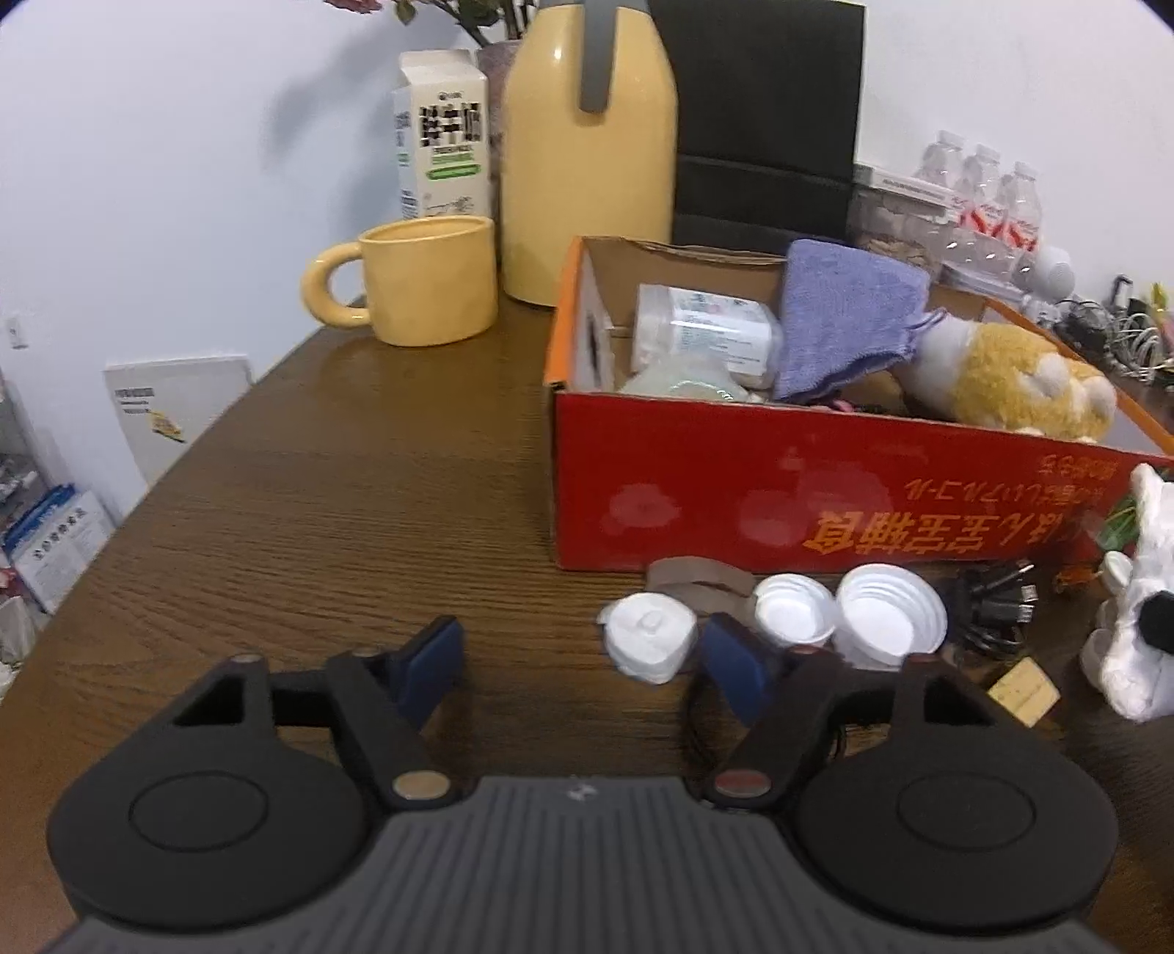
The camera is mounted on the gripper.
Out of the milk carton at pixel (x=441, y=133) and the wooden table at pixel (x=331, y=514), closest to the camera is the wooden table.
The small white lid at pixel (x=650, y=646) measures 3cm across.
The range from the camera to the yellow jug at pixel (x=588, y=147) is 33cm.
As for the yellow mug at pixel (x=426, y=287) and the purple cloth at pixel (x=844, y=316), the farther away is the yellow mug.
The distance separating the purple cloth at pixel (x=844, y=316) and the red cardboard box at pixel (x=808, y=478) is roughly 16cm.
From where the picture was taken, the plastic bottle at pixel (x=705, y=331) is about 28cm away.
